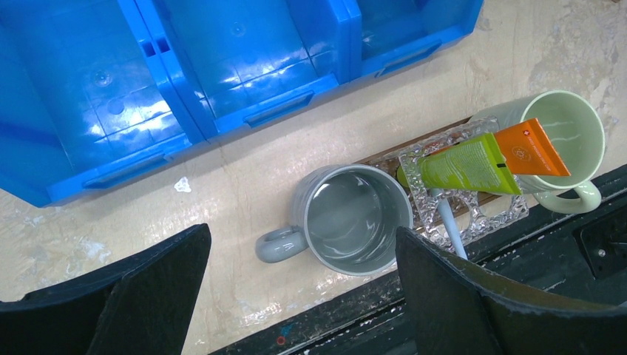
Q: Question for the scene: gripper goes 60 millimetres ahead in its facing direction — is the green tube still beyond it? (yes/no)
A: yes
Q: In order to align with the green tube, should the arm translate left or right? Tell me briefly.
A: Right, no doubt.
